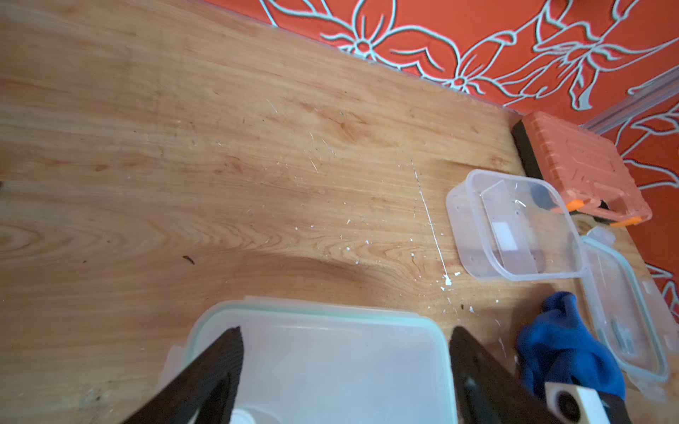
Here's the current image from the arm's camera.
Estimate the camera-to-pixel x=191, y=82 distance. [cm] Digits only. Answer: 29.0
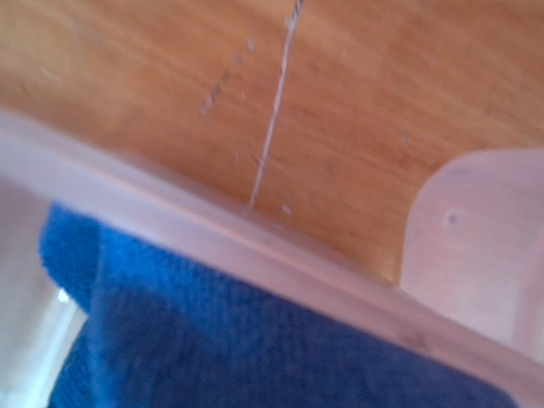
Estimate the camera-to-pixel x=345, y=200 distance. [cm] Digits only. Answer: 10.5
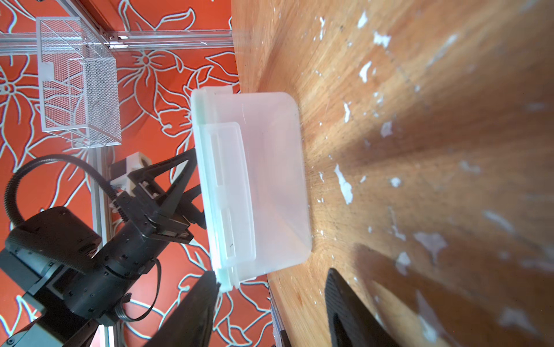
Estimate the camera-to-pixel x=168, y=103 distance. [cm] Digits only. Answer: 61.0
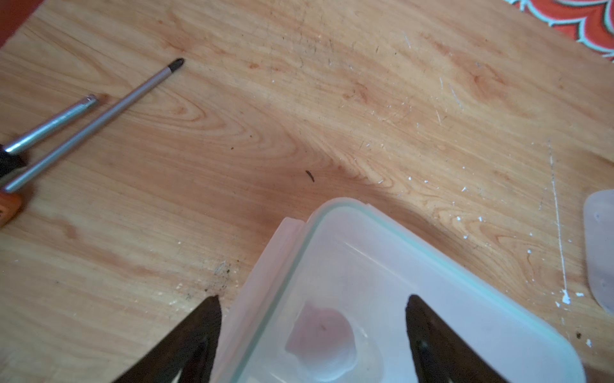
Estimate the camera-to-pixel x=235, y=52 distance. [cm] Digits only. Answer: 21.0
